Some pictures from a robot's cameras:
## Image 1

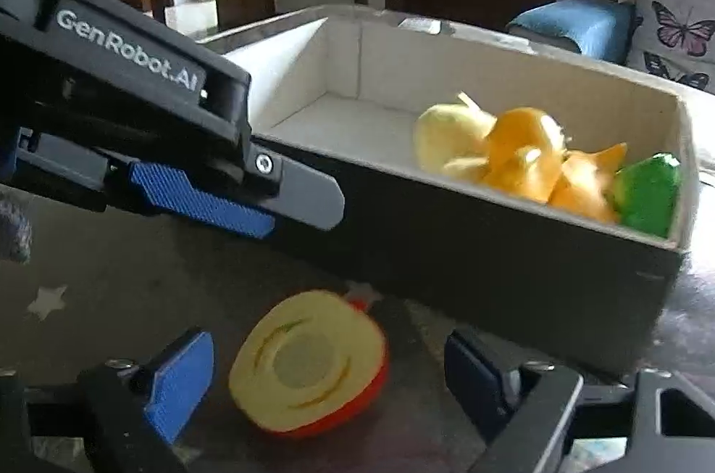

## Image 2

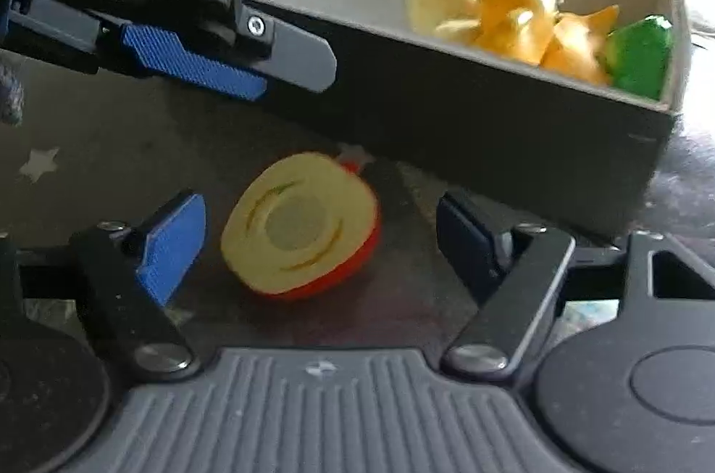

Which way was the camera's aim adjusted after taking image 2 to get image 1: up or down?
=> Up
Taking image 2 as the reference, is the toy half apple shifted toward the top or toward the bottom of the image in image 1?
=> Toward the bottom
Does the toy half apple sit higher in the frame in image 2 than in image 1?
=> Yes
